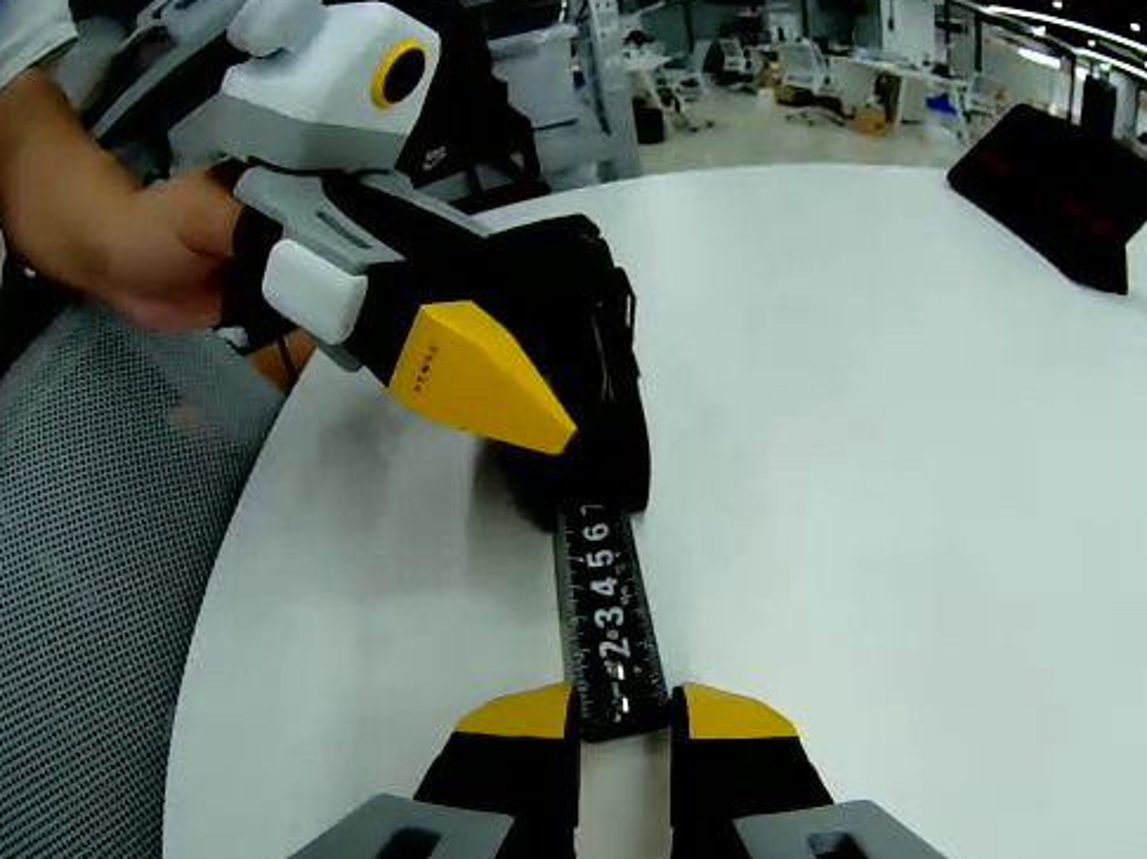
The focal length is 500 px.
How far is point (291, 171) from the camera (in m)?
0.121
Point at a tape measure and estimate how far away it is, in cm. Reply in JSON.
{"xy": [612, 661], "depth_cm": 11.6}
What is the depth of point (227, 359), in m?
0.240
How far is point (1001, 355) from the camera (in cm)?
21.0
